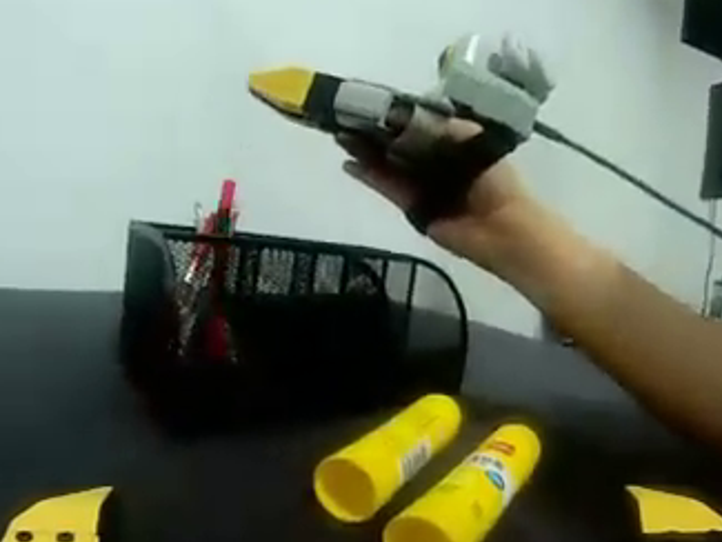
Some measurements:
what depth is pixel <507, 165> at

27.8 cm

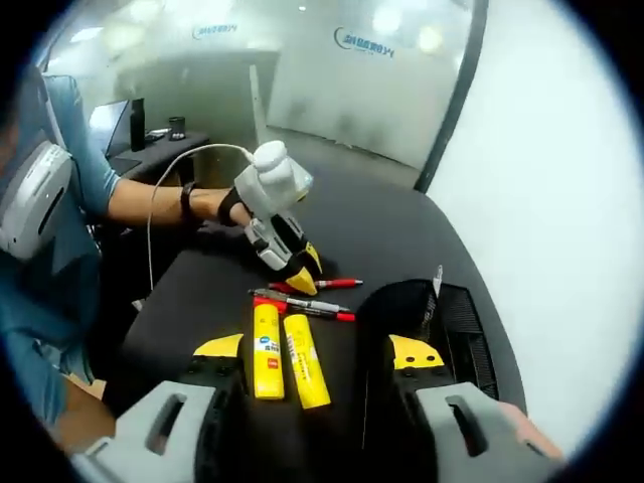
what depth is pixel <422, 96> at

64.9 cm

